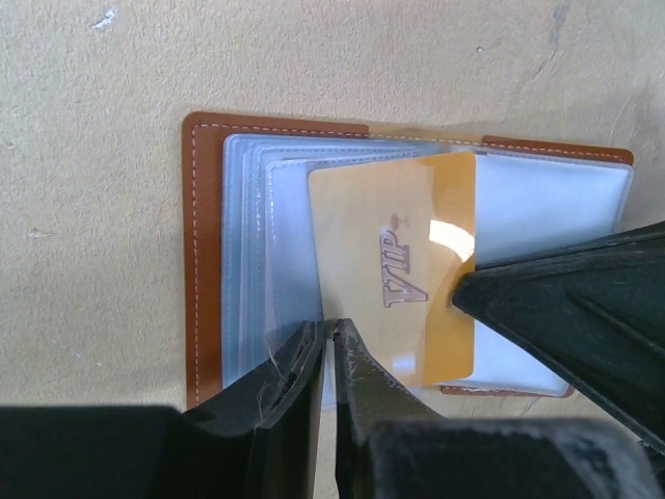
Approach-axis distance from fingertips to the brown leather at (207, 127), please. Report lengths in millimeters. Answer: 34mm
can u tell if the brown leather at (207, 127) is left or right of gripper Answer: Left
